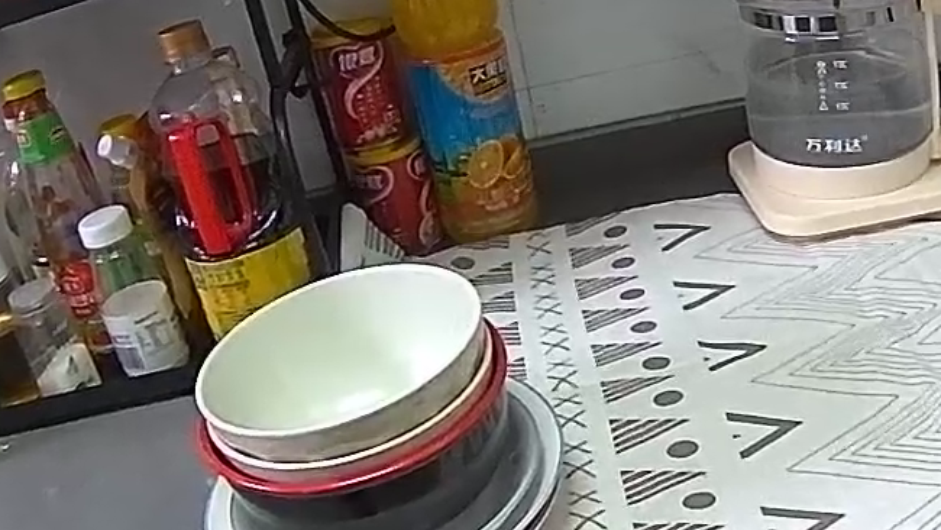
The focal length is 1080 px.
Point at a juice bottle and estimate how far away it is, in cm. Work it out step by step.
Position in the image: (445, 3)
Edges: (409, 77), (507, 56)
Size in the image = √((507 - 409)² + (77 - 56)²) = 100 px
True size ≈ 7.6 cm
Distance from the camera = focal length × true size / size in the image = 1080 × 7.6 / 100 = 82.1 cm
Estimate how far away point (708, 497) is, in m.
0.573
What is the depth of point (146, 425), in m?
0.748
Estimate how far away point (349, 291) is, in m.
0.594
